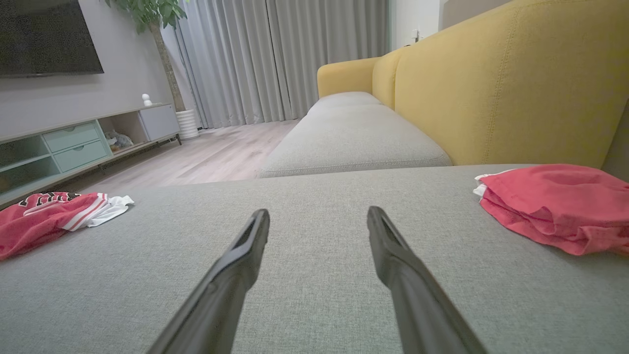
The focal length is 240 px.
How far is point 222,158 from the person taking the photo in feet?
7.30

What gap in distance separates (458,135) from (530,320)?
0.58 metres

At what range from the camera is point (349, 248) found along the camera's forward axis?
0.27 meters

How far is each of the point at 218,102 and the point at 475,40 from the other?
3918mm

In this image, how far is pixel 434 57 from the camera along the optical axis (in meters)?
0.82

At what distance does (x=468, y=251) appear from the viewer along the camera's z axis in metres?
0.24

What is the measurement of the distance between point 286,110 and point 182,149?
166.9cm

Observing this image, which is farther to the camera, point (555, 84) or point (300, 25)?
point (300, 25)

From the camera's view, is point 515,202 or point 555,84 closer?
point 515,202

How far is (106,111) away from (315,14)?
9.057ft

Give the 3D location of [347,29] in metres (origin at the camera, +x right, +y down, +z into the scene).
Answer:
(0.443, -2.259, 3.230)

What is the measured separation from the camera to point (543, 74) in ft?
1.53

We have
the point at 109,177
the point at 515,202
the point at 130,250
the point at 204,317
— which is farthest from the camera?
the point at 109,177

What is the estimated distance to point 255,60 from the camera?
349.8cm

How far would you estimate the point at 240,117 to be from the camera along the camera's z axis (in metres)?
3.87

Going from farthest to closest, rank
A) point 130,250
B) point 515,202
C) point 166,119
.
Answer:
point 166,119
point 130,250
point 515,202

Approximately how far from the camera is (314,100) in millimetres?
3660

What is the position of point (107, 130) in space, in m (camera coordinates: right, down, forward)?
(-2.098, -0.677, 2.397)

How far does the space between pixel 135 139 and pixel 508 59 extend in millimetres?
3090

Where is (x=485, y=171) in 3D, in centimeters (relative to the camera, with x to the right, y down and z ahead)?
(30.3, -4.5, 42.4)

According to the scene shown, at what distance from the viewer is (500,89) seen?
0.51 m

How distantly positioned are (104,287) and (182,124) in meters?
3.43

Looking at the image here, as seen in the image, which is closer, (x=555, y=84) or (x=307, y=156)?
(x=555, y=84)
